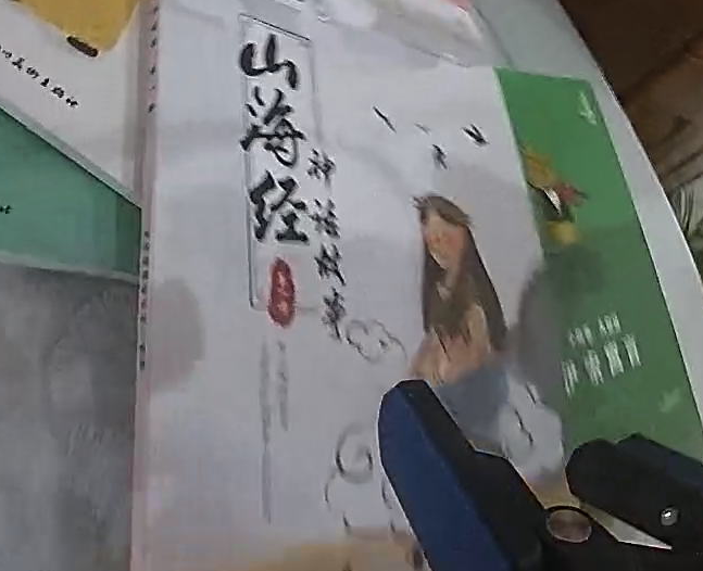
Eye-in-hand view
* **depth to the point at (2, 71) (cm):** 14.6
* **green book (x, y):** (597, 267)
